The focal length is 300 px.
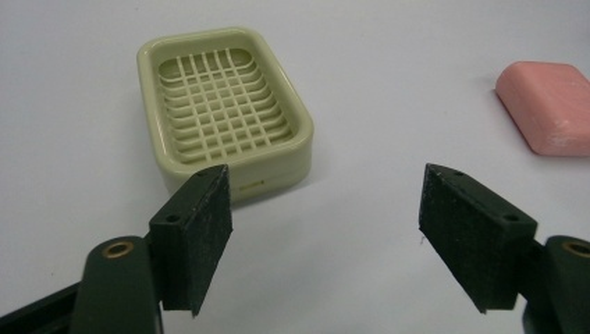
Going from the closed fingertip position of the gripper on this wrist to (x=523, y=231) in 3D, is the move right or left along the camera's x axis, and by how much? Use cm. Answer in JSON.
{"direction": "right", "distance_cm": 4.1}

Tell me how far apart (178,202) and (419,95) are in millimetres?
218

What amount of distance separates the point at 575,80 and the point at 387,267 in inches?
8.03

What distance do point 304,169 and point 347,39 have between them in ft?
0.53

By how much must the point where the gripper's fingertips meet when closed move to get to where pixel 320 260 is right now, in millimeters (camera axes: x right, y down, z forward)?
(4, 41, 42)

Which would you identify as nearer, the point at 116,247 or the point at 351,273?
the point at 116,247

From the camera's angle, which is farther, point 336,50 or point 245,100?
point 336,50

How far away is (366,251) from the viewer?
161mm

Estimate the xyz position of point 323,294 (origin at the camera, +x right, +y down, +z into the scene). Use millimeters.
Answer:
(14, 62, 146)

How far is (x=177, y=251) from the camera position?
0.223ft

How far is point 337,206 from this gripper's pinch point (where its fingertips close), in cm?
6.5

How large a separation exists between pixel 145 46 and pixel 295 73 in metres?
0.11

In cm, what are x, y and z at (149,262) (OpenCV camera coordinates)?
(-3.1, 2.0, 6.3)

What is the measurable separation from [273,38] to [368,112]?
0.379 ft

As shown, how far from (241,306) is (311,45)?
220 mm

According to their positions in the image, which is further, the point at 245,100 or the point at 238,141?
the point at 245,100

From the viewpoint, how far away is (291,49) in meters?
0.26

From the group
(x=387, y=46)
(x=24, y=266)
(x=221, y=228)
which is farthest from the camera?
(x=387, y=46)

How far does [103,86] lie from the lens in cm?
22.0

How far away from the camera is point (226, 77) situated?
21.1 centimetres

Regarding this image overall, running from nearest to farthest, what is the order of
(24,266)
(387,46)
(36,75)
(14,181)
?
(24,266) < (14,181) < (36,75) < (387,46)

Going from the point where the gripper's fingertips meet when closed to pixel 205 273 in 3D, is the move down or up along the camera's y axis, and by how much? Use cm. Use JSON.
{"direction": "down", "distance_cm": 2.0}

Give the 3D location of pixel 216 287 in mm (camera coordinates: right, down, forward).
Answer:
(-38, 58, 145)

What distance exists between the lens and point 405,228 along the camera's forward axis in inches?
6.70

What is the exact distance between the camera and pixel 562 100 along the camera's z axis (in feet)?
0.67

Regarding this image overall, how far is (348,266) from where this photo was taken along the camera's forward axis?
6.12 inches

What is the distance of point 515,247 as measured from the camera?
0.220ft
